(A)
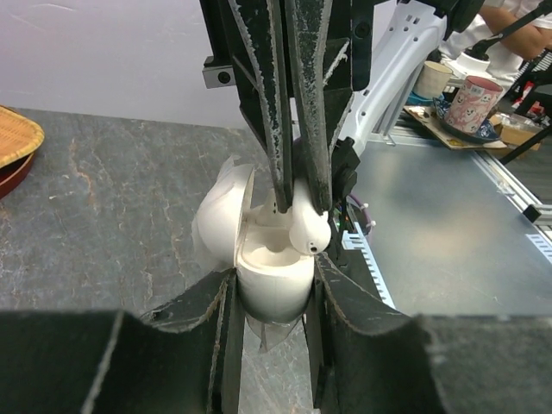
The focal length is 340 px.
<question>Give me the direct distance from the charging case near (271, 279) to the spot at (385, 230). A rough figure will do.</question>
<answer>49 centimeters.</answer>
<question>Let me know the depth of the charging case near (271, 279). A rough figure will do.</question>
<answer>10 centimeters.</answer>
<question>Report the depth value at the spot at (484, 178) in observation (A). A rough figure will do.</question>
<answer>75 centimeters.</answer>
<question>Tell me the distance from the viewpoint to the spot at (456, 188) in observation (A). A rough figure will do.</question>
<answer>69 centimeters.</answer>
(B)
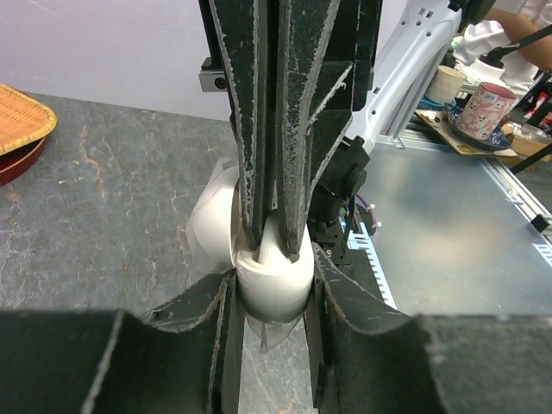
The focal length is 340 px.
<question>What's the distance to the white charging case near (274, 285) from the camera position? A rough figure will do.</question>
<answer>9 centimeters.</answer>
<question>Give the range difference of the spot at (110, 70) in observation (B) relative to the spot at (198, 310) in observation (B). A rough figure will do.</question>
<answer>55 centimeters.</answer>
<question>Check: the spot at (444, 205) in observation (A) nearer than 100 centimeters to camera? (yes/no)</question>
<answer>Yes.</answer>
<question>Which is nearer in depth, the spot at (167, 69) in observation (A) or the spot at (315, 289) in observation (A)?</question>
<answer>The spot at (315, 289) in observation (A).</answer>
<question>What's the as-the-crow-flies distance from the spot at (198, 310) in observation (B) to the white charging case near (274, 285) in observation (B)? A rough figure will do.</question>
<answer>2 centimeters.</answer>
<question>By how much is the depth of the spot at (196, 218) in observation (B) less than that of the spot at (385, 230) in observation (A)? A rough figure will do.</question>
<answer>45 centimeters.</answer>
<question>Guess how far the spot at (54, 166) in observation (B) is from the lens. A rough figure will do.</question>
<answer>49 centimeters.</answer>
